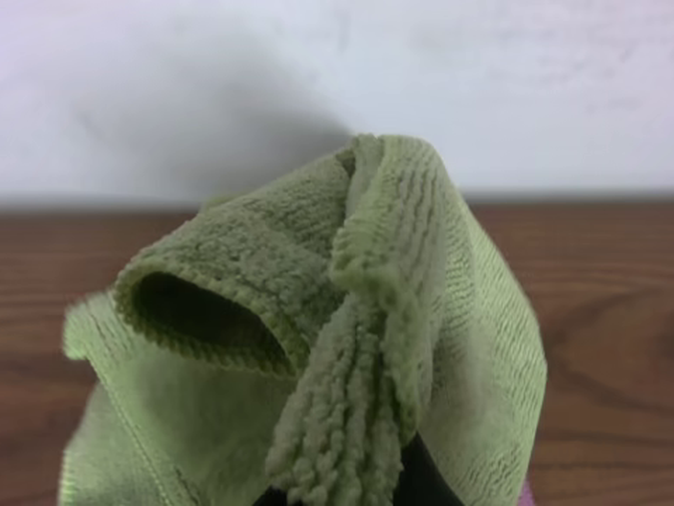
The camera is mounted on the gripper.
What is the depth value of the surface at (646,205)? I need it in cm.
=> 30.7
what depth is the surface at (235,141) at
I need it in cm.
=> 28.1
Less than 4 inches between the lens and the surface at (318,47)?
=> no
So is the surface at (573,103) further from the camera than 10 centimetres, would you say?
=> yes
